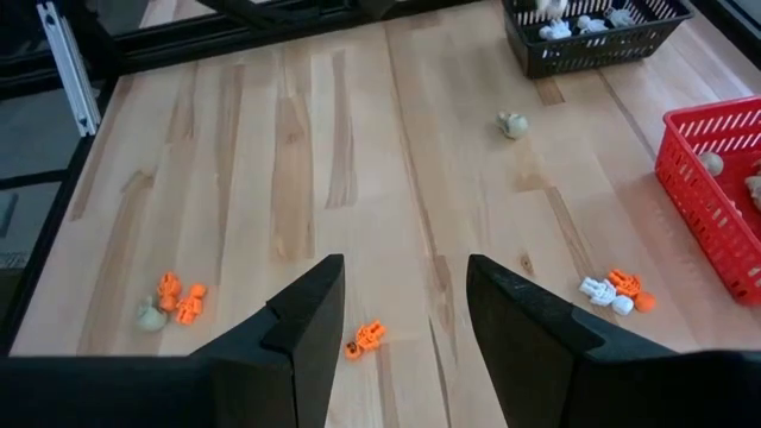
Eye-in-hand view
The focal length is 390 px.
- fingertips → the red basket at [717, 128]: 33.5 cm
